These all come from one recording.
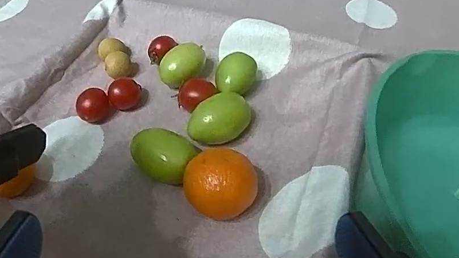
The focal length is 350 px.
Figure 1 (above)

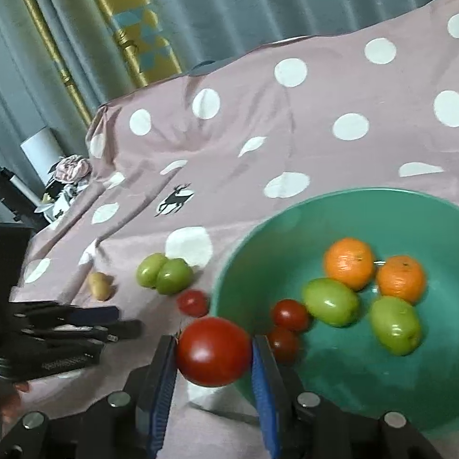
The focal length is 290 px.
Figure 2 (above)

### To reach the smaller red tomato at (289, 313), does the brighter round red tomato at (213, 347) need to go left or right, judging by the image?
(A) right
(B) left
A

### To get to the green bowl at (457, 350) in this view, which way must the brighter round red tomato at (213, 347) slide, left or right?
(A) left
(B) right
B

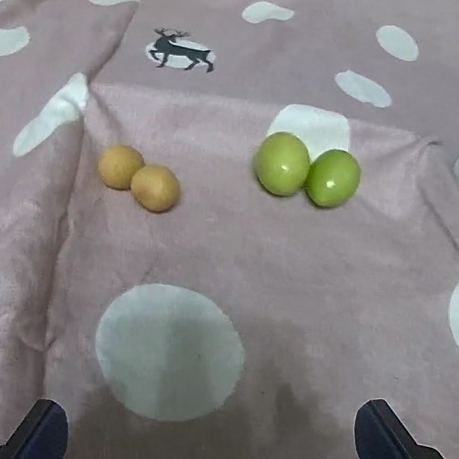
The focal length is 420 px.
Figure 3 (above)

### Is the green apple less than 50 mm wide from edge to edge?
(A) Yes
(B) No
A

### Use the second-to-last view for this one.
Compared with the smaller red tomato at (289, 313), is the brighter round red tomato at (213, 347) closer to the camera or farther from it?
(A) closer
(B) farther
A

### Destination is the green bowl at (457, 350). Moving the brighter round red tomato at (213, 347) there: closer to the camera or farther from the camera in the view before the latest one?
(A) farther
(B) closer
A

